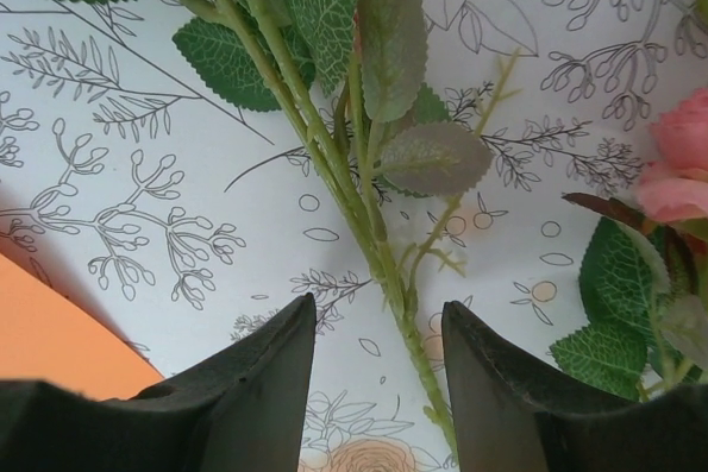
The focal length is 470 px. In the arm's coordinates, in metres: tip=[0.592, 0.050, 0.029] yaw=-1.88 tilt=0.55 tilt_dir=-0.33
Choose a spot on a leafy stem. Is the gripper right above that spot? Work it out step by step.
Leafy stem: at (387, 262)
Where the gripper would land: (377, 292)
Gap right in the picture ≈ 0.003 m
Gap up in the picture ≈ 0.013 m
Picture right, in the arm's axes = (cos(yaw), sin(yaw)) = (cos(-1.88), sin(-1.88)) = (-0.304, -0.953)
Picture up, in the arm's axes = (-sin(yaw), cos(yaw)) = (0.953, -0.304)
Move = gap right · picture right + gap up · picture up = 0.003 · (-0.304, -0.953) + 0.013 · (0.953, -0.304) = (0.011, -0.007) m
Goal = tip + move = (0.592, 0.050) + (0.011, -0.007) = (0.603, 0.043) m
Distance to move = √(0.011² + (-0.007)²) = 0.013 m
Lined up (within 0.02 m)? 0.013 < 0.02, so yes
